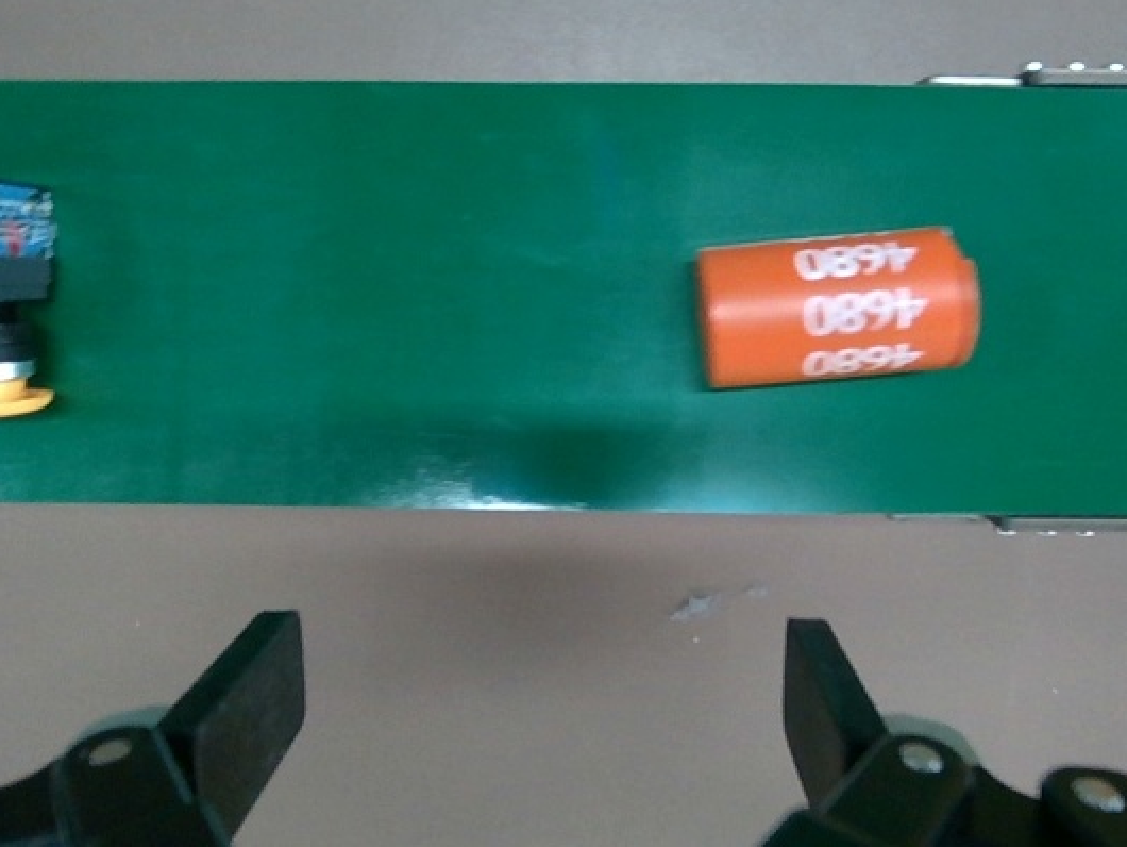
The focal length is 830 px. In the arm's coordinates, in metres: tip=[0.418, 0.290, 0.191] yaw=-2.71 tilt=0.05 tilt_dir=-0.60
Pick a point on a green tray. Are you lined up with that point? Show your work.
Green tray: at (356, 294)
Spot straight below the gripper: (580, 483)
Error right in the image: about -0.076 m
Error up in the image: about 0.067 m
Image right, in the arm's axes = (cos(yaw), sin(yaw)) = (cos(-2.71), sin(-2.71)) = (-0.908, -0.418)
Image up, in the arm's axes = (-sin(yaw), cos(yaw)) = (0.418, -0.908)
Move = error right * image right + error up * image up = -0.076 * (-0.908, -0.418) + 0.067 * (0.418, -0.908) = (0.097, -0.029) m
Target = tip + move = (0.418, 0.290) + (0.097, -0.029) = (0.515, 0.261) m
Length of the move = sqrt(0.097^2 + (-0.029)^2) = 0.101 m
Lined up (within 0.02 m)? 0.101 >= 0.02, so no
